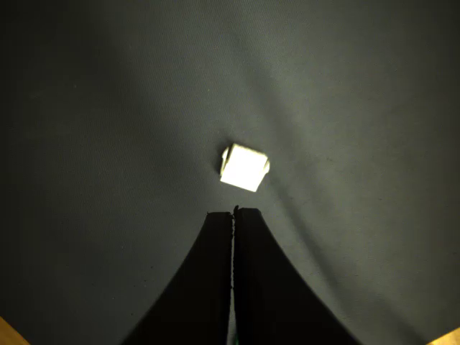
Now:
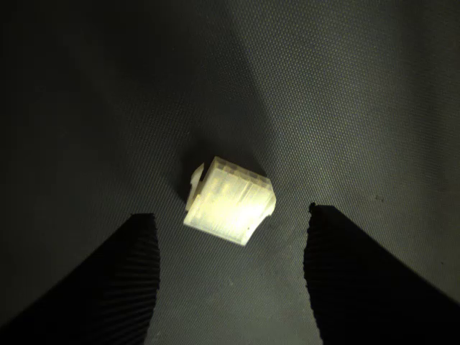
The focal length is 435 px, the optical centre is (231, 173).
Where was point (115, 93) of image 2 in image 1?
[151, 121]
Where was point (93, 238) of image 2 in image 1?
[143, 217]
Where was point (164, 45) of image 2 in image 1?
[176, 91]
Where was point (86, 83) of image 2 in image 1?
[135, 117]
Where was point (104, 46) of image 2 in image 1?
[144, 95]
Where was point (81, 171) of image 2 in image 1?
[134, 172]
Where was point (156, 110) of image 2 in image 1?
[175, 128]
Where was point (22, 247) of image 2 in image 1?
[99, 229]
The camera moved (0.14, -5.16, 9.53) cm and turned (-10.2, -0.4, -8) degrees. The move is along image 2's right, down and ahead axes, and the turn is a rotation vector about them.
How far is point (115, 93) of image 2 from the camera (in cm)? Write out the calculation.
Match in image 1: (151, 121)
Lens distortion: small
With the camera's turn undone = (151, 121) rotated by (10.2, 0.4, 8) degrees = (165, 29)
Shift in y = 29 - 93 = -64 px
Pixels from centre = 29 - 173 = -144 px
Depth = (focal length · move down - pixels from centre · move ahead) / shift = (435 · (-5.16) - (-144) · 9.53) / (-64) = (-2244.6 - (-1372.32)) / (-64) = -872.28 / (-64) = 13.6 cm
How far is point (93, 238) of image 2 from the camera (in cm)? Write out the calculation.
Match in image 1: (143, 217)
Lens distortion: small
With the camera's turn undone = (143, 217) rotated by (10.2, 0.4, 8) degrees = (146, 127)
Shift in y = 127 - 238 = -111 px
Pixels from centre = 127 - 173 = -46 px
Depth = (focal length · move down - pixels from centre · move ahead) / shift = (435 · (-5.16) - (-46) · 9.53) / (-111) = (-2244.6 - (-438.38)) / (-111) = -1806.22 / (-111) = 16.3 cm
